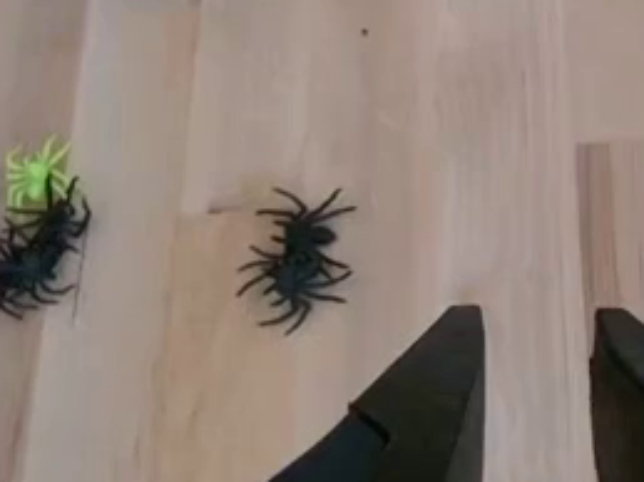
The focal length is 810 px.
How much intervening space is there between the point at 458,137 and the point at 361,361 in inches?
2.95

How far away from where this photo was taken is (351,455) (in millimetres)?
68

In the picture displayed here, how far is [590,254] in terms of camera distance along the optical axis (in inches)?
8.88

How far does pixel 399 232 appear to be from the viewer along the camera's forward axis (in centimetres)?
24.9

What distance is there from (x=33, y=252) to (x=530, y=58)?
17.7cm

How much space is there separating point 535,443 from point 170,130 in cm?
16.1

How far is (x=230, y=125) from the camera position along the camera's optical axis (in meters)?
0.282

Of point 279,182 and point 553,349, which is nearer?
point 553,349

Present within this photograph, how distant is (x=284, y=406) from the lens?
248 millimetres

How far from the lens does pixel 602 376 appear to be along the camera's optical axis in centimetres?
9.1

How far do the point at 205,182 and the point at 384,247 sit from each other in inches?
2.65

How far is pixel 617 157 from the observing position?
23.0 cm

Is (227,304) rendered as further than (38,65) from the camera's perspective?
No

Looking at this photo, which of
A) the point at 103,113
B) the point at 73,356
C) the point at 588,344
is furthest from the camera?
the point at 103,113

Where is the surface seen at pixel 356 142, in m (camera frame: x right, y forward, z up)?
(0.012, 0.263, 0.032)

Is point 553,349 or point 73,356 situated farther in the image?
point 73,356

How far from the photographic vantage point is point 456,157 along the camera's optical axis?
0.249m

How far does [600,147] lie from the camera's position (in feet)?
0.764

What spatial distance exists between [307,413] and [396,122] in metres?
0.094

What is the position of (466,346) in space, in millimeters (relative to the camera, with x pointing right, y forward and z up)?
(17, 92, -12)

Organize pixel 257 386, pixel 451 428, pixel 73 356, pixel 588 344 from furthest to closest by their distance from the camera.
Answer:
1. pixel 73 356
2. pixel 257 386
3. pixel 588 344
4. pixel 451 428

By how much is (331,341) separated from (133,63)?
5.11 inches

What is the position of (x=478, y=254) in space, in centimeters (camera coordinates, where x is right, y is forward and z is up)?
(4.7, 23.8, -0.4)
